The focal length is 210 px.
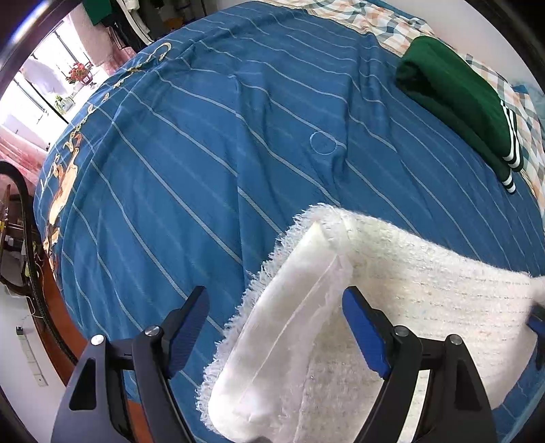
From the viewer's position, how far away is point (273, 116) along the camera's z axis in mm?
233

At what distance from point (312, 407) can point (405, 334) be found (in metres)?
0.129

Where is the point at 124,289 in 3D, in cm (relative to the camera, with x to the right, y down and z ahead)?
(-15.8, 6.3, 17.0)

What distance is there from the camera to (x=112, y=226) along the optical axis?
0.634 feet

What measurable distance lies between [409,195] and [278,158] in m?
0.158

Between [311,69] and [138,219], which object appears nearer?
[138,219]

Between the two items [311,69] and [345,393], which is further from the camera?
[311,69]

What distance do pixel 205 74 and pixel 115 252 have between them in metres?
0.305

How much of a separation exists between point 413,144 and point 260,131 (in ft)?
0.679

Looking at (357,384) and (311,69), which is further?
(311,69)

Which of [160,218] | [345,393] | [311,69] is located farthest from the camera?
[311,69]

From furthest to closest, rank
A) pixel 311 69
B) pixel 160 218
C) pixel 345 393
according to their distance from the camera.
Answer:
pixel 311 69 → pixel 160 218 → pixel 345 393

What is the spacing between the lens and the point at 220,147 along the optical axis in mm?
222

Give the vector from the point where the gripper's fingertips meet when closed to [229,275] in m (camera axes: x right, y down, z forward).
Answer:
(-0.042, 0.007, 0.054)

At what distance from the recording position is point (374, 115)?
0.234 metres

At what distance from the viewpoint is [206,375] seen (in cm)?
15.2

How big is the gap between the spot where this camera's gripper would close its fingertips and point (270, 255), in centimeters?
5.8

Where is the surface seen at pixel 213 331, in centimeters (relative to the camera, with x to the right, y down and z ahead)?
(-5.8, 9.4, 17.2)

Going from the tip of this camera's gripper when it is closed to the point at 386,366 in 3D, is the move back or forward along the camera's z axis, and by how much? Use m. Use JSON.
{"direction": "back", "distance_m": 0.076}

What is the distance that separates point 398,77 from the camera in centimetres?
25.0

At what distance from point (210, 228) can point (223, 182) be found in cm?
5.1

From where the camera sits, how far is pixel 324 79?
0.250m

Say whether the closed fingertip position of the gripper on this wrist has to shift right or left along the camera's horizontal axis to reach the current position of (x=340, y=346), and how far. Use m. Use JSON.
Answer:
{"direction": "right", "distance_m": 0.055}

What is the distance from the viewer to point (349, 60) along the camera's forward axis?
26.7 centimetres

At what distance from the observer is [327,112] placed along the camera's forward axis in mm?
232

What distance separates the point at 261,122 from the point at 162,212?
0.155m

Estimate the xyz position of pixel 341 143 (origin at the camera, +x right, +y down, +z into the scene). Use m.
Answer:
(0.077, -0.100, 0.220)
